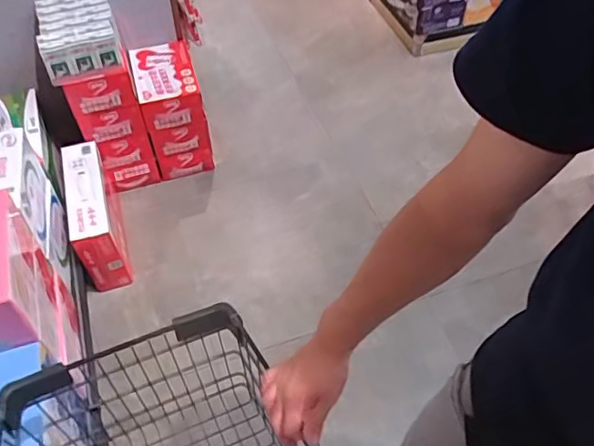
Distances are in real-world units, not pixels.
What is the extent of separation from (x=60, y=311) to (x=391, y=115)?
1.381 meters

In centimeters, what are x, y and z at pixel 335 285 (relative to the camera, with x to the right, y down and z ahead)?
(11.2, 18.5, 164.0)

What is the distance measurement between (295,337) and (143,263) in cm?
53.2

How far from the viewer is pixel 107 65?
61.10 inches

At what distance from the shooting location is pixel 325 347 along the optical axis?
58.0cm

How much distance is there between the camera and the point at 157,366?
0.788m

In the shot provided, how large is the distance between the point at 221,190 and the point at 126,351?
46.06 inches

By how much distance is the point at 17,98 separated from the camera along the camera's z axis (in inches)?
65.55

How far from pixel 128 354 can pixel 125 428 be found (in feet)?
0.673

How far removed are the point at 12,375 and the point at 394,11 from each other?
2028mm

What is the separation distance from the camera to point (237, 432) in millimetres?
910

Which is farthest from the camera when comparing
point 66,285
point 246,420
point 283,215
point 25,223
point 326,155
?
point 326,155

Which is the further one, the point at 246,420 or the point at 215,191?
the point at 215,191

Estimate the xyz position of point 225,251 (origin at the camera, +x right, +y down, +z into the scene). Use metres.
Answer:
(-0.220, 0.086, 1.692)

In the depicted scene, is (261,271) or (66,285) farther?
(261,271)

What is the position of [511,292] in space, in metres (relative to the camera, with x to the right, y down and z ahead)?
(0.559, 0.181, 1.471)

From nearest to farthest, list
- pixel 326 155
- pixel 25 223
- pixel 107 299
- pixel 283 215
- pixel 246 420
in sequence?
pixel 246 420
pixel 25 223
pixel 107 299
pixel 283 215
pixel 326 155

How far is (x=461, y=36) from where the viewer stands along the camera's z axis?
2.305 m

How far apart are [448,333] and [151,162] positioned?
1.075 meters

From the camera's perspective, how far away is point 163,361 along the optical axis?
0.789 metres

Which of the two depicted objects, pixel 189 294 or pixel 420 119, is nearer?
pixel 189 294

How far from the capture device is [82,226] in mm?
1461

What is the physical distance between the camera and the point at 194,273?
1.644m
